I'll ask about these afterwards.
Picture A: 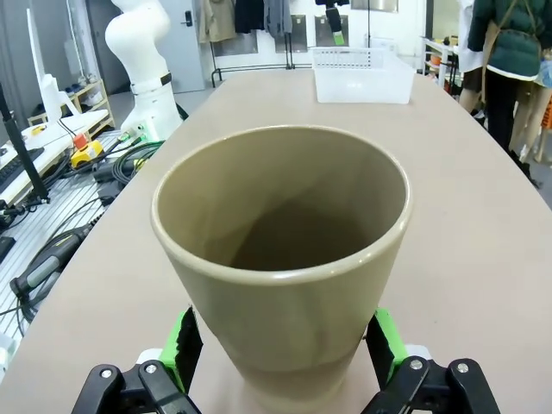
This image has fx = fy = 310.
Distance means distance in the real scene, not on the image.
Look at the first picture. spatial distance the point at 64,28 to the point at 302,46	2.96 meters.
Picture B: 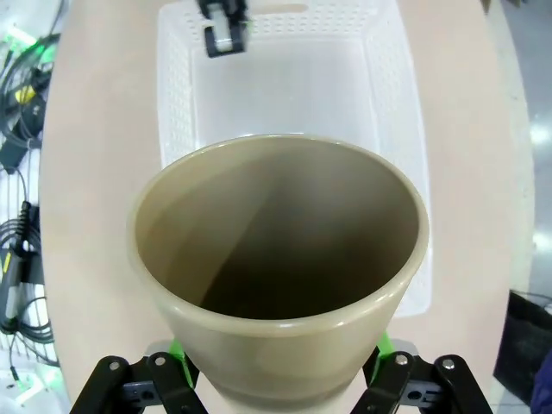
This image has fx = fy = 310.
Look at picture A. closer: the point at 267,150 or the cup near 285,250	The point at 267,150.
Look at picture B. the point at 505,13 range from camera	1.16 meters.
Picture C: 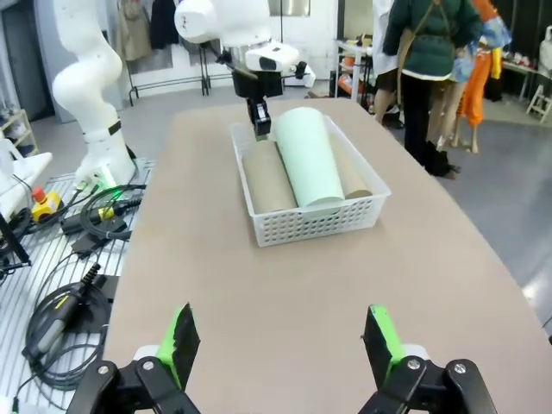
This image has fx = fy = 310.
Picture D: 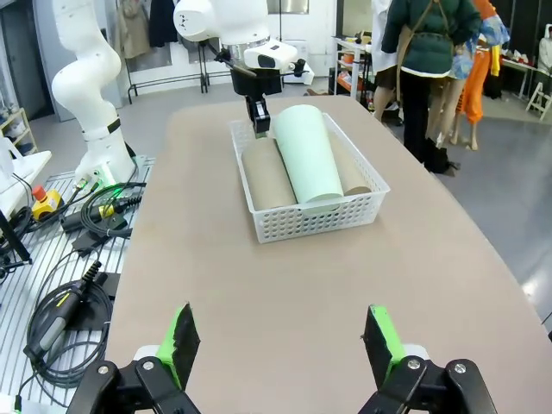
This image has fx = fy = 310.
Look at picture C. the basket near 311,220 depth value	0.44 meters.
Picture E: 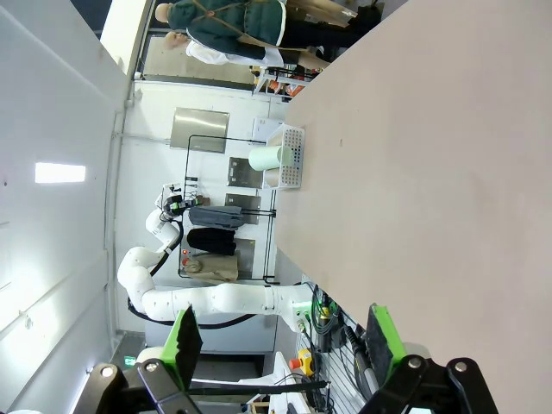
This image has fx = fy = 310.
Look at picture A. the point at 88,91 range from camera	2.71 meters.
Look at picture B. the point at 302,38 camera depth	0.30 meters.
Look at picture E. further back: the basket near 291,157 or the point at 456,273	The basket near 291,157.
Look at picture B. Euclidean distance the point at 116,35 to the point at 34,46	0.30 meters.
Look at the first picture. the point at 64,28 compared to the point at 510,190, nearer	The point at 510,190.
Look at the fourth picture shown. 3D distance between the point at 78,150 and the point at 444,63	3.16 meters.
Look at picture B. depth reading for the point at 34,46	0.40 meters.
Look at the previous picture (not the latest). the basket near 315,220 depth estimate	0.45 meters.
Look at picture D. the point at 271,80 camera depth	0.52 meters.
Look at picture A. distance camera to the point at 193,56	3.37 meters.
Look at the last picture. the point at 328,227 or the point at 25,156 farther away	The point at 25,156.
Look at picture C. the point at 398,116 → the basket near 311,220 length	2.81 meters.
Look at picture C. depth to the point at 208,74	3.63 meters.
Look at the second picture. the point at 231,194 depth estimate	0.13 meters.
